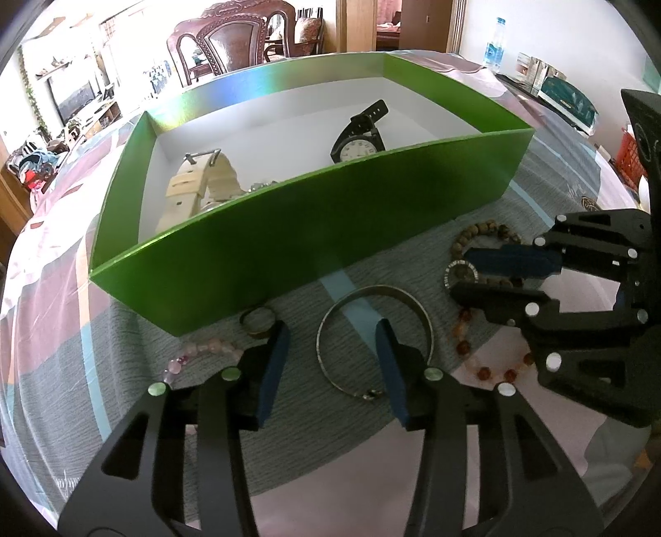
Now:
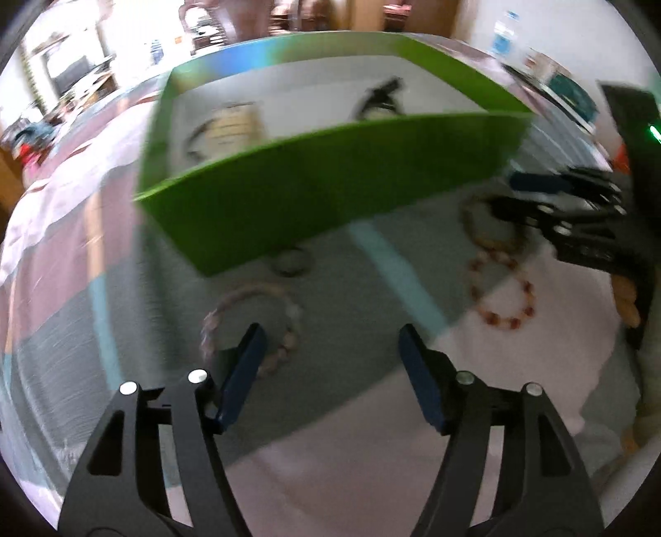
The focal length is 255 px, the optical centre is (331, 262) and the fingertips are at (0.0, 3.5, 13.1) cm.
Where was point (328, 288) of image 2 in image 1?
[298, 351]
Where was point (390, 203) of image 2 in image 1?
[372, 247]
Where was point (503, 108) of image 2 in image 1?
[497, 125]
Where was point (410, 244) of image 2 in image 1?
[392, 295]
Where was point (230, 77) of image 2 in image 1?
[207, 115]
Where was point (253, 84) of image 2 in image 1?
[231, 121]
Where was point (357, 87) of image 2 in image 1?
[342, 115]
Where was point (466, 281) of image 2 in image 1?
[453, 334]
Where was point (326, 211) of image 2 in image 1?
[299, 263]
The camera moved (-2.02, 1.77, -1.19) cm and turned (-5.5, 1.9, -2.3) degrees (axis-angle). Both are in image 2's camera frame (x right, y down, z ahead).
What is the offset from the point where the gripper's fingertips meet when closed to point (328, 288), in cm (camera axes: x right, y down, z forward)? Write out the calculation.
Same point in image 1: (298, 351)
Lens distortion: small
With the camera's turn undone = (298, 351) rotated by (5.5, -1.9, 2.3) degrees = (287, 323)
Parallax in x = 287 - 328 = -41 px
Pixels from centre = 287 - 331 = -44 px
Depth = (focal length * move right - pixels from centre * move ahead) / parallax = (255 * (-2.02) - (-44) * (-1.19)) / (-41) = (-515.1 - 52.36) / (-41) = -567.46 / (-41) = 13.8 cm
Right of the camera = (x - centre x) * depth / focal length = (328 - 331) * 13.8 / 255 = -0.2 cm
Down from the camera = (y - centre y) * depth / focal length = (288 - 262) * 13.8 / 255 = 1.4 cm
From the fingertips = (right, down, depth) - fingertips = (-0.2, 1.4, 13.8) - (0.0, 3.5, 13.1) = (-0.2, -2.1, 0.7) cm
Would the fingertips close on that exact spot? maybe
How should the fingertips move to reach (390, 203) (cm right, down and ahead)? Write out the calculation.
Same point in image 1: (372, 247)
Lens distortion: too large to triangulate
Estimated depth ≈ 15.6 cm
Right of the camera ≈ 3.7 cm
Down from the camera ≈ -3.8 cm
From the fingertips = (right, down, depth) - fingertips = (3.7, -3.8, 15.6) - (0.0, 3.5, 13.1) = (3.7, -7.3, 2.5) cm
Would the fingertips close on that exact spot? no
